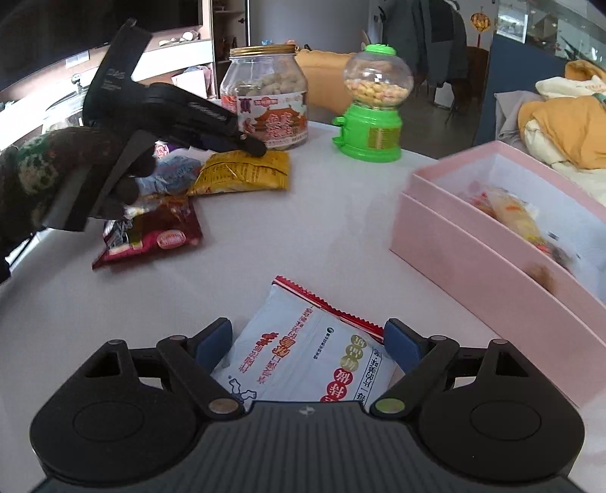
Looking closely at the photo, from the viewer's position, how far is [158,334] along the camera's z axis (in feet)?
0.498

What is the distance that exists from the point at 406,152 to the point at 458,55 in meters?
1.183

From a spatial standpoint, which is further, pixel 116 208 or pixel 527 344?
pixel 116 208

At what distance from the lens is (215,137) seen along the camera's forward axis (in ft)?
0.648

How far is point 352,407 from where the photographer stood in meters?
0.056

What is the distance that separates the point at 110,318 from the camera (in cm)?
15.7

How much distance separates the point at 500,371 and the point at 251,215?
0.215m

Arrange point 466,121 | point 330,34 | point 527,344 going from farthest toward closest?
point 330,34, point 466,121, point 527,344

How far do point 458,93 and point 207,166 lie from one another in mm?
2681

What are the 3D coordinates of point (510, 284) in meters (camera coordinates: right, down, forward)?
(0.117, 0.016, 0.131)

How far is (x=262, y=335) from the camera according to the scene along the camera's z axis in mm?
150

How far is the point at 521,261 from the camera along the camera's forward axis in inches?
4.85

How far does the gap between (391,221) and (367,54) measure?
0.211 metres

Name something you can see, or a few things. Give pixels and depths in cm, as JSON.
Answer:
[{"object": "wrapped snack", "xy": [511, 212], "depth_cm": 17.5}, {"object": "white packet", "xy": [307, 352], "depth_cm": 14.1}, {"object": "table", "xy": [310, 226], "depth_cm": 22.8}, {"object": "peanut jar", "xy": [265, 102], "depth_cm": 29.6}]

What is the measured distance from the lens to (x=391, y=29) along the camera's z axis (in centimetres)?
89.1

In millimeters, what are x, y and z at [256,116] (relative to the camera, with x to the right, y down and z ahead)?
(-60, -167, 306)

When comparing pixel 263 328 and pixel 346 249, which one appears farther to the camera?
pixel 346 249

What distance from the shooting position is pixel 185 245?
0.693ft
